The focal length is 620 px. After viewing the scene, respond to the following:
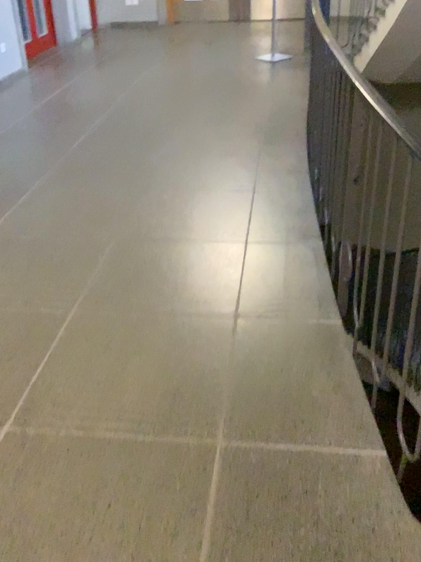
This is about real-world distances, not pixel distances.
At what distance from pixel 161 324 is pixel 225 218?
1024 millimetres

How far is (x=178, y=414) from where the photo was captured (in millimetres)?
2038

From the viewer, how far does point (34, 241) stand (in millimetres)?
3164

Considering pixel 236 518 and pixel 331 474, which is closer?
pixel 236 518

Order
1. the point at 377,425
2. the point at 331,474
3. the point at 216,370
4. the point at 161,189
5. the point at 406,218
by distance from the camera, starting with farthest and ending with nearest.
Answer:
the point at 161,189 > the point at 216,370 > the point at 377,425 > the point at 331,474 > the point at 406,218

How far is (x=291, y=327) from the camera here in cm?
244

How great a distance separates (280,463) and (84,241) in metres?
1.72

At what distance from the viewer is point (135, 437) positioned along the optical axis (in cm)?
196

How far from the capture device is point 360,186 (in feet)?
7.05

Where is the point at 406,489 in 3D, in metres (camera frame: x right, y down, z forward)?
(0.54, 0.57, 1.73)

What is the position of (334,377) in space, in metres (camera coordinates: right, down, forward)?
(0.43, 0.33, 2.18)

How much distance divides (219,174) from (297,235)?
95 cm

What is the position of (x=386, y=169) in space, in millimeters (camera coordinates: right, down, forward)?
(515, -327, 1784)

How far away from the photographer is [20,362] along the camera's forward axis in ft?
7.54

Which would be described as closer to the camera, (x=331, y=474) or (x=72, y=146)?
(x=331, y=474)

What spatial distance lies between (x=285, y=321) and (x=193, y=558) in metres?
1.09

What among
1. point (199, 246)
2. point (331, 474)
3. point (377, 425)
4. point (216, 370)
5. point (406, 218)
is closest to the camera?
point (406, 218)

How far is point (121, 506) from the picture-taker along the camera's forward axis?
1.74m

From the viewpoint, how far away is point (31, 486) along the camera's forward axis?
181cm

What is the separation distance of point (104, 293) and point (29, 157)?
203 centimetres

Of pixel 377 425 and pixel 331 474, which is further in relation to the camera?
pixel 377 425

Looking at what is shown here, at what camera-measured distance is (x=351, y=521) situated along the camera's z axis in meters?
1.68

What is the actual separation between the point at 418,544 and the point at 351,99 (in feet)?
5.11
